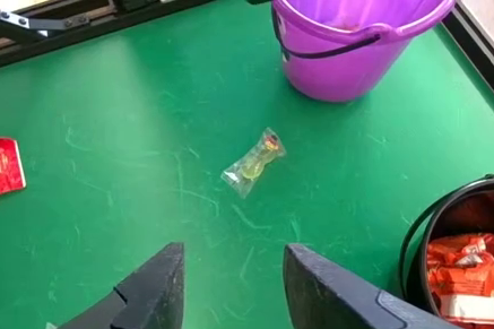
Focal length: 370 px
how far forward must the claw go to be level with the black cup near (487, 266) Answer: 15 cm
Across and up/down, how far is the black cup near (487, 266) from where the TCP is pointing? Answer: 21 cm right / 9 cm down
